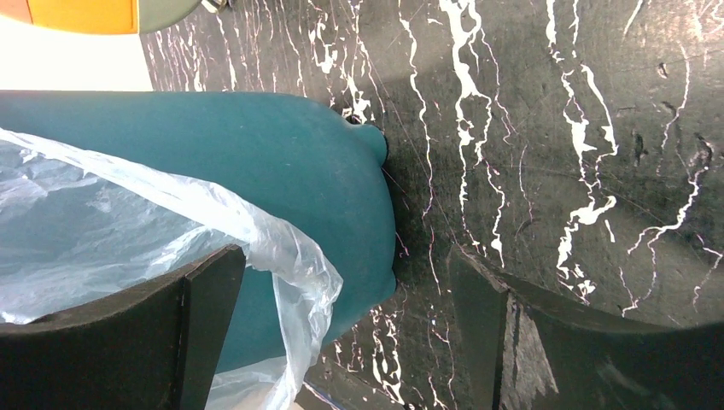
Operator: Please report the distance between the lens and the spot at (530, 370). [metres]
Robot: 0.080 m
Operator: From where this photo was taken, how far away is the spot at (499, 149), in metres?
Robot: 0.213 m
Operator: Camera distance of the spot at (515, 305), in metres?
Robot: 0.087 m
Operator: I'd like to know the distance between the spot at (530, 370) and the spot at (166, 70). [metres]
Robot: 0.721 m
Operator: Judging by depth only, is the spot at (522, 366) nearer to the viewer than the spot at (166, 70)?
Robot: Yes
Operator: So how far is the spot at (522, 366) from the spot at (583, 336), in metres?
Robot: 0.028 m
